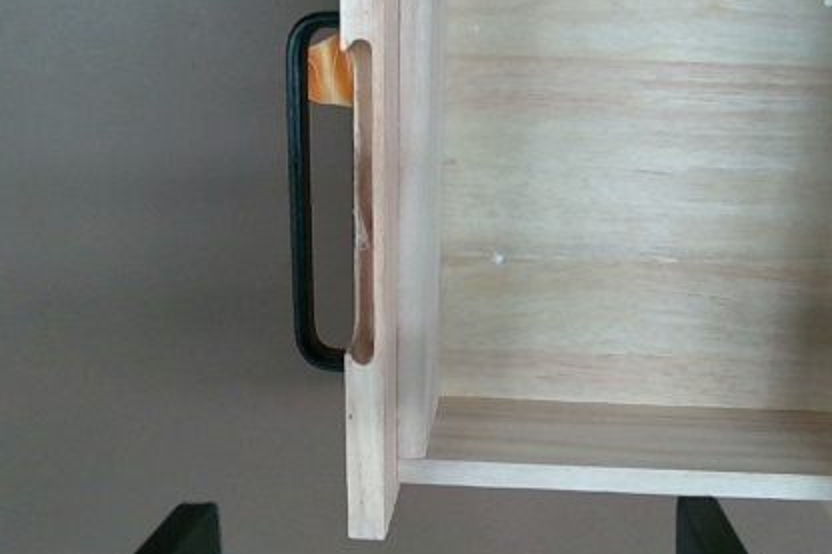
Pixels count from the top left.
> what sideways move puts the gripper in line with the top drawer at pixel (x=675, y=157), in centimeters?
right 10.2
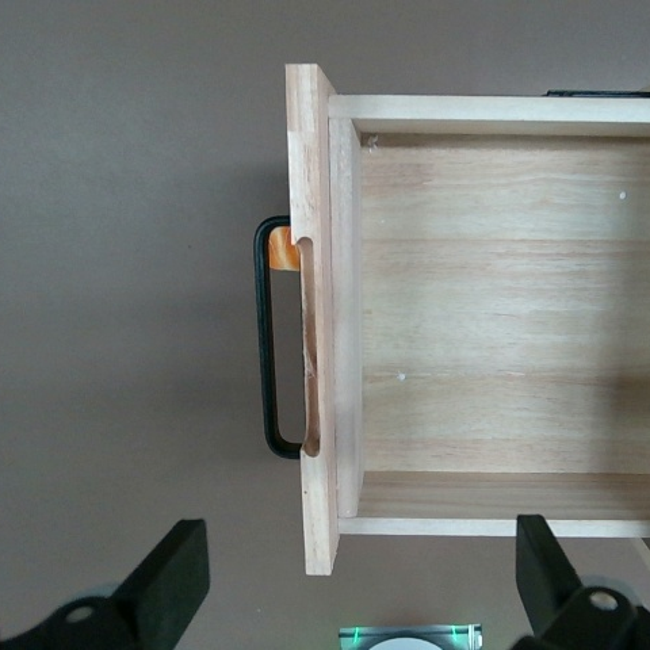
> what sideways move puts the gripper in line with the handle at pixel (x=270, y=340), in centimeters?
left 7.3
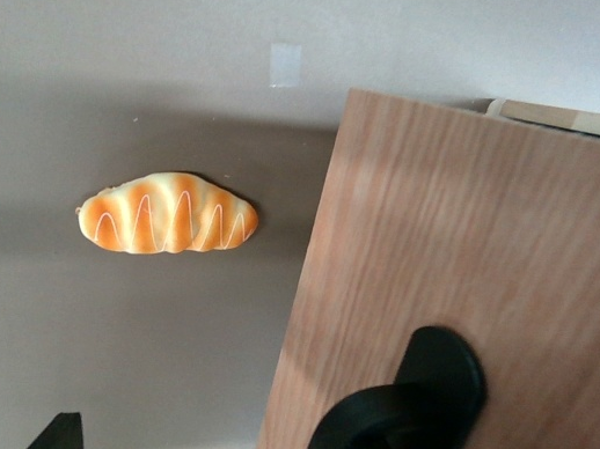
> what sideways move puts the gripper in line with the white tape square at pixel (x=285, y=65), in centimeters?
right 4.3
